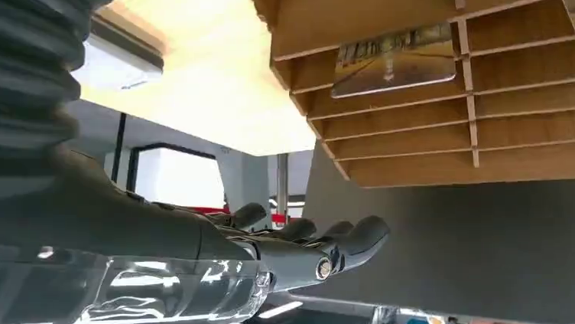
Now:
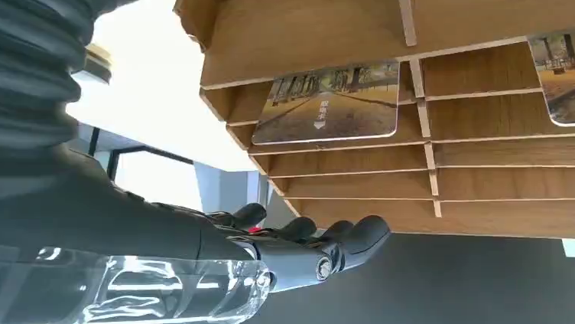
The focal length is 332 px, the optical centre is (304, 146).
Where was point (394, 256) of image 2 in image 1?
[433, 210]
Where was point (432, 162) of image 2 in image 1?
[473, 112]
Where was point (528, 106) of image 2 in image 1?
[559, 55]
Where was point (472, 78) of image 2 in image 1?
[510, 33]
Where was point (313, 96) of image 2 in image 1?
[379, 56]
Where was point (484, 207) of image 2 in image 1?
[518, 154]
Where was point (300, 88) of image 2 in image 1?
[365, 52]
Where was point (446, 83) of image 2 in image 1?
[487, 39]
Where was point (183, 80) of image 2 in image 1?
[227, 64]
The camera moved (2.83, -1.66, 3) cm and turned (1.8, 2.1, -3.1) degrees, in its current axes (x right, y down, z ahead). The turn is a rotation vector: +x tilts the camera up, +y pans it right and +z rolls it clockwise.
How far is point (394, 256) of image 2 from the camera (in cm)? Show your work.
Match in image 1: (433, 210)
Lens distortion: small
Without the rotation = (433, 210) rotated by (-1.8, -2.1, 3.1) degrees = (416, 226)
Parallax in y = 226 - 256 = -30 px
Pixels from centre = 226 - 146 = 80 px
Depth = (focal length · move down - pixels from centre · move ahead) / parallax = (332 · (-1.66) - 80 · 3) / (-30) = (-551.12 - 240) / (-30) = -791.12 / (-30) = 26.4 cm
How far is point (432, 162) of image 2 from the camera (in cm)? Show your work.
Match in image 1: (473, 112)
Lens distortion: small
Without the rotation = (473, 112) rotated by (-1.8, -2.1, 3.1) degrees = (459, 132)
Parallax in y = 132 - 162 = -30 px
Pixels from centre = 132 - 146 = -14 px
Depth = (focal length · move down - pixels from centre · move ahead) / parallax = (332 · (-1.66) - (-14) · 3) / (-30) = (-551.12 - (-42)) / (-30) = -509.12 / (-30) = 17.0 cm
